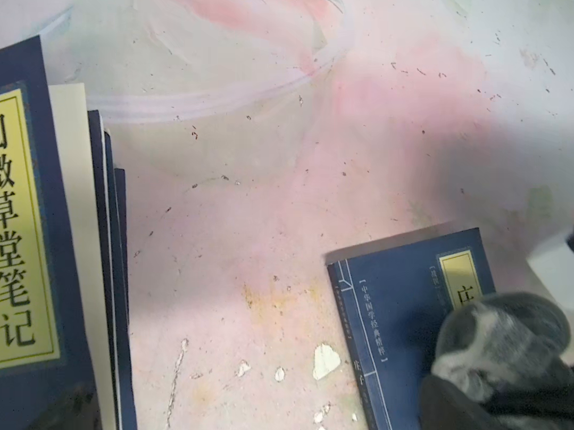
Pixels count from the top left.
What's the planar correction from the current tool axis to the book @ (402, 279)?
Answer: Right 3.8 in, down 2.9 in.
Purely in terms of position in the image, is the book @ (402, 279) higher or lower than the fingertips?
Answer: Higher.
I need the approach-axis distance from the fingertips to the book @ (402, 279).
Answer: 4.9 in.
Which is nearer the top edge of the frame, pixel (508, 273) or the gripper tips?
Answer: Pixel (508, 273).
